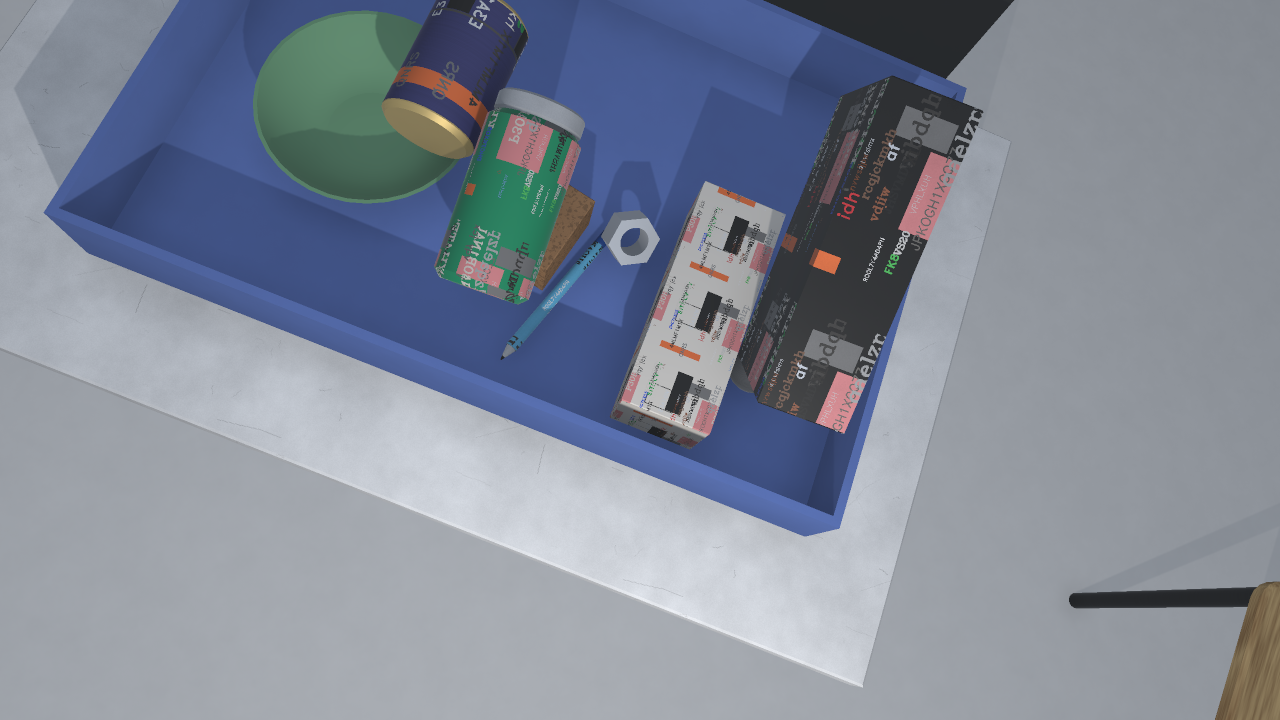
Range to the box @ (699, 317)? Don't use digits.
twenty-seven inches
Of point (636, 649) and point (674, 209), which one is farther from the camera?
point (636, 649)
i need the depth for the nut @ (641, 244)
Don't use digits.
thirty inches
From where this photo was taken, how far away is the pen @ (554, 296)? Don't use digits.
twenty-nine inches
